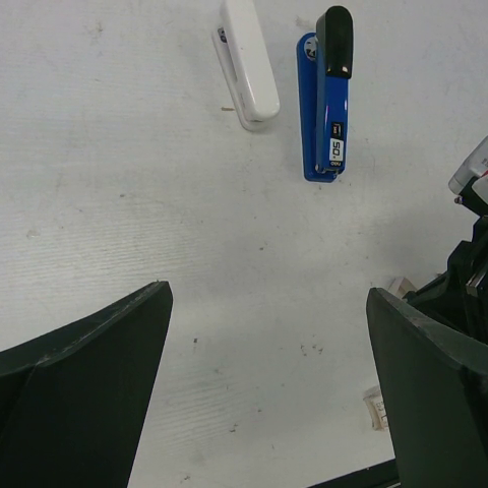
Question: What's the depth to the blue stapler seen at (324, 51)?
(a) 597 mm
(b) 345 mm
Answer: b

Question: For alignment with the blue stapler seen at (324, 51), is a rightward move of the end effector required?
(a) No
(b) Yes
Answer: b

